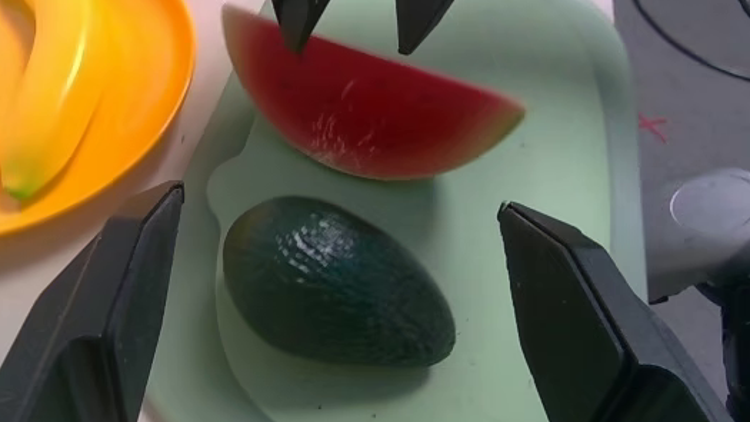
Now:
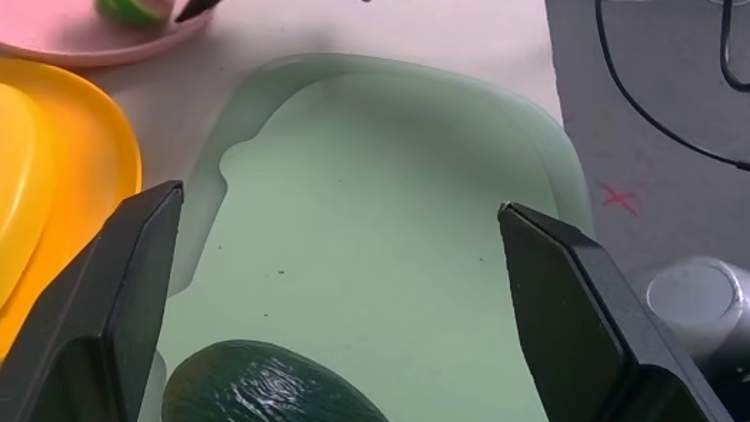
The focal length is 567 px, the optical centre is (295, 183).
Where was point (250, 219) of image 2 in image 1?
hidden
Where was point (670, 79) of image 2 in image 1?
[719, 3]
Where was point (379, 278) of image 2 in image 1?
hidden
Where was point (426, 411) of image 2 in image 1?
[460, 278]
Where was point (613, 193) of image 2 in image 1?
[642, 119]
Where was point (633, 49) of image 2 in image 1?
out of view
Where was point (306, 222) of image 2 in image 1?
hidden
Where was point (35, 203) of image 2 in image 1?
[94, 68]
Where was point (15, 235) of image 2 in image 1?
[77, 96]
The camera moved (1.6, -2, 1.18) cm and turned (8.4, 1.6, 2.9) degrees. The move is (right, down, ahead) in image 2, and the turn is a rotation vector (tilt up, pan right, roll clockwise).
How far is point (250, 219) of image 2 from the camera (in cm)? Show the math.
Same point in image 1: hidden, so can't triangulate
Depth: about 30.1 cm
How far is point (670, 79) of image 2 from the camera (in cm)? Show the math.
Same point in image 1: (719, 3)
Lens distortion: small
Without the rotation = (719, 3) rotated by (-8.4, -1.6, -2.9) degrees = (673, 74)
Shift in y = 74 - 79 = -5 px, too small to triangulate
Depth: about 159.2 cm
